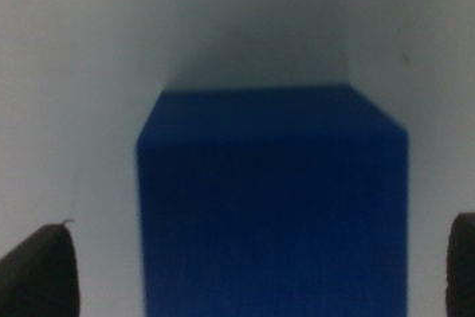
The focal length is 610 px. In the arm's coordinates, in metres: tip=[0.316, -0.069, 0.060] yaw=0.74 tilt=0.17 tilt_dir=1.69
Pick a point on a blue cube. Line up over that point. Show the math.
Blue cube: at (273, 218)
Spot straight below the gripper: (261, 267)
Gap right in the picture ≈ 0.002 m
Gap up in the picture ≈ 0.011 m
Picture right, in the arm's axes = (cos(yaw), sin(yaw)) = (cos(0.74), sin(0.74)) = (0.738, 0.674)
Picture up, in the arm's axes = (-sin(yaw), cos(yaw)) = (-0.674, 0.738)
Move = gap right × picture right + gap up × picture up = 0.002 × (0.738, 0.674) + 0.011 × (-0.674, 0.738) = (-0.006, 0.009) m
New position = tip + move = (0.316, -0.069) + (-0.006, 0.009) = (0.310, -0.060) m
Distance to move = √((-0.006)² + 0.009²) = 0.011 m
Lined up before the move (within 0.02 m)? 0.011 < 0.02, so yes
